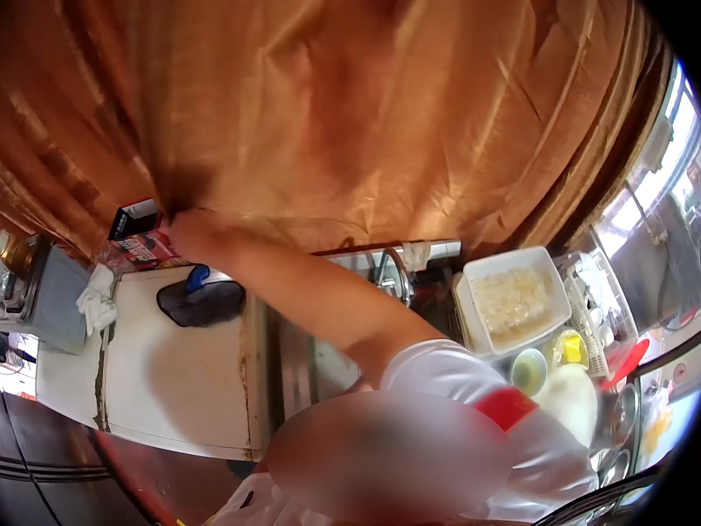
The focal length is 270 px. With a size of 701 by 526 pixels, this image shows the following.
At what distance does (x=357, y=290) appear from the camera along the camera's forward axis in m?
0.28

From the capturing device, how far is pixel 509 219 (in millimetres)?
744

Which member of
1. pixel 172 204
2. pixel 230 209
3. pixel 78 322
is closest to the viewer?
pixel 172 204

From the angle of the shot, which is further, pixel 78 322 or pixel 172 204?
pixel 78 322

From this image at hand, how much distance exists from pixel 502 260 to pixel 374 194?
507 mm

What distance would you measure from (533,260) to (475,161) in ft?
1.62

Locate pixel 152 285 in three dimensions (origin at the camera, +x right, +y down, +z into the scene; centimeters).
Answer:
(-66.5, 8.5, 72.9)

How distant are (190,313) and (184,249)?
0.41 metres

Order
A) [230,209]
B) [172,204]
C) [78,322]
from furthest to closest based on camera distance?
[78,322] > [230,209] > [172,204]

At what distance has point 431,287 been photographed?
0.93 meters

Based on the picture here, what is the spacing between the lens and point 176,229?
36.6 cm

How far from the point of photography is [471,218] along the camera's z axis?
2.386ft

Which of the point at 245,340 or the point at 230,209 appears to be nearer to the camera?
the point at 230,209

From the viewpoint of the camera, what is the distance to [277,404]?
68.3cm

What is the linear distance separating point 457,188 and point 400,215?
0.19m

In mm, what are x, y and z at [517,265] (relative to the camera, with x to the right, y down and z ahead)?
(590, 15, 811)

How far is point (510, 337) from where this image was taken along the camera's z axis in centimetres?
69.5

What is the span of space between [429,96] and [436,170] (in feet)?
0.67

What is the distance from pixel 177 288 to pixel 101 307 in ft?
1.17

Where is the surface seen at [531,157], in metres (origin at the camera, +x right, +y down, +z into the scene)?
(0.413, -0.222, 0.464)

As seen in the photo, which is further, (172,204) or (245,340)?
(245,340)

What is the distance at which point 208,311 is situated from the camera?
26.26 inches

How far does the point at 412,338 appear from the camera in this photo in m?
0.25
